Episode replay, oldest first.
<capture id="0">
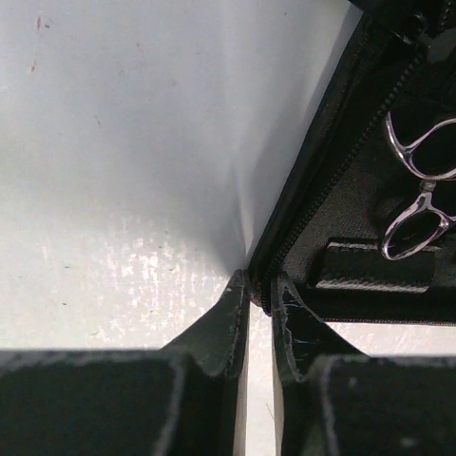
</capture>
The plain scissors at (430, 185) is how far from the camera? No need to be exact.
13 cm
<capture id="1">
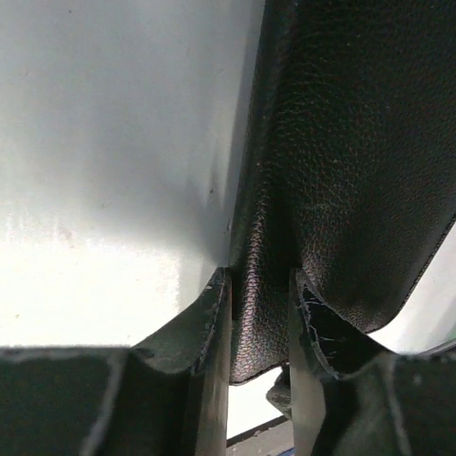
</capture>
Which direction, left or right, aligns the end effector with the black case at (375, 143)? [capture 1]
right
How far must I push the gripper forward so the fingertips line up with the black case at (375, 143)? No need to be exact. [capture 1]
3 cm
